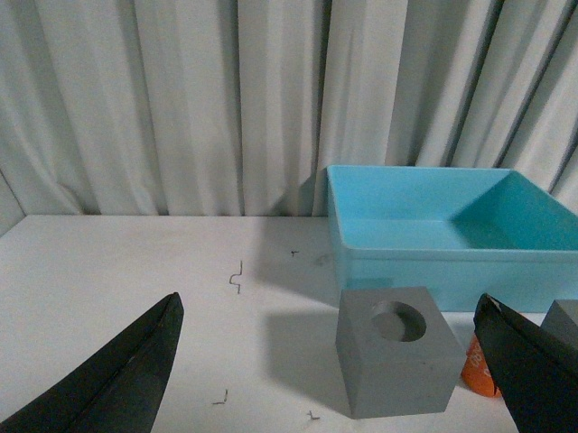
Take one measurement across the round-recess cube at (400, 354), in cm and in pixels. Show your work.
True size ≈ 11.7 cm
Edges: (397, 288), (403, 415)
Size in the image = √((403 − 397)² + (415 − 288)²) = 127 px
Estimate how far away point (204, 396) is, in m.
0.353
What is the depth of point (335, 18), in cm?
46.9
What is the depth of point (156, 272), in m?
0.513
